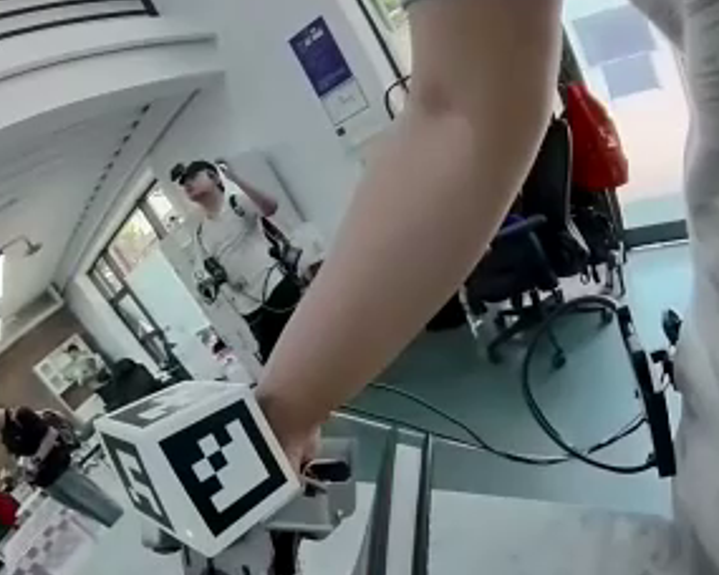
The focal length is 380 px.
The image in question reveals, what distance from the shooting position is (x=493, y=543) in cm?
31.6

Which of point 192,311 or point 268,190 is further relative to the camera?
point 192,311

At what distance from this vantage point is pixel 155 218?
179.10 inches

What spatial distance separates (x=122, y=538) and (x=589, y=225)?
97.09 inches

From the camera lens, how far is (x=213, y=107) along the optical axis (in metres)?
3.185

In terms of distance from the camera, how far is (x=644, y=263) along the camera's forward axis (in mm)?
2123

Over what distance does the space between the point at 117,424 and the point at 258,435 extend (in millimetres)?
70

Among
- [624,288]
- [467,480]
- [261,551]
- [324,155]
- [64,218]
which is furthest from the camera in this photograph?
[64,218]

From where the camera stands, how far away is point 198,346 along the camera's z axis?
4871mm

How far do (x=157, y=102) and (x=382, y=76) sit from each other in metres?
2.070

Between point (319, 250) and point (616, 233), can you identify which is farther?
point (319, 250)

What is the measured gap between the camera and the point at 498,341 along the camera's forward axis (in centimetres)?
206.4

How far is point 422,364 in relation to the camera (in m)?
2.334

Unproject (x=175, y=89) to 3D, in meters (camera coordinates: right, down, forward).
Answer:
(-1.368, -1.563, 2.807)

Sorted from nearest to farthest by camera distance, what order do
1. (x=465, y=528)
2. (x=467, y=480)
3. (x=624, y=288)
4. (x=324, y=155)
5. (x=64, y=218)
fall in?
(x=465, y=528), (x=467, y=480), (x=624, y=288), (x=324, y=155), (x=64, y=218)

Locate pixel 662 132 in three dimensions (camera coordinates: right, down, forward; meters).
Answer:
(1.937, -1.174, 2.175)

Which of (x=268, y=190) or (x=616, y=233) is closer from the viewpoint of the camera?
(x=616, y=233)

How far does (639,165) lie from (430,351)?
77.49 inches

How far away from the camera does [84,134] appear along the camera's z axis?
299.4 centimetres

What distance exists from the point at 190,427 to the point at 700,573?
38.7 centimetres

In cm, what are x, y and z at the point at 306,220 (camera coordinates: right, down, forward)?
(-43.8, -56.3, 329.1)

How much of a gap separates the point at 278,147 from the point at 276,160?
0.108 metres

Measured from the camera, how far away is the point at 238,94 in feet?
9.969
